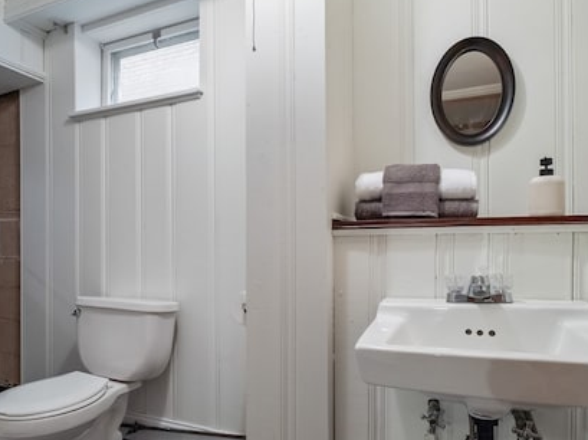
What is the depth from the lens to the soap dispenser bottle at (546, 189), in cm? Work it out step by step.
Opposite edges: (547, 156), (546, 215)
Real span across the line of sight ≈ 16.5 cm
Span in the image = √((547 − 546)² + (215 − 156)²) = 59 px
Focal length ≈ 400 px
Depth = focal length × real span / span in the image = 400 × 16.5 / 59 = 111.9 cm
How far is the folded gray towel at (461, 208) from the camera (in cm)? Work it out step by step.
Opposite edges: (438, 208), (478, 208)
Real span across the line of sight ≈ 11.7 cm
Span in the image = 478 − 438 = 40 px
Depth = focal length × real span / span in the image = 400 × 11.7 / 40 = 117.0 cm
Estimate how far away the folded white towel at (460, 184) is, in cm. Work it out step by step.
Opposite edges: (439, 184), (477, 184)
Real span across the line of sight ≈ 11.2 cm
Span in the image = 477 − 439 = 38 px
Depth = focal length × real span / span in the image = 400 × 11.2 / 38 = 117.9 cm
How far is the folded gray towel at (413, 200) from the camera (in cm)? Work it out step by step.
Opposite edges: (381, 200), (439, 200)
Real span across the line of sight ≈ 16.6 cm
Span in the image = 439 − 381 = 58 px
Depth = focal length × real span / span in the image = 400 × 16.6 / 58 = 114.5 cm
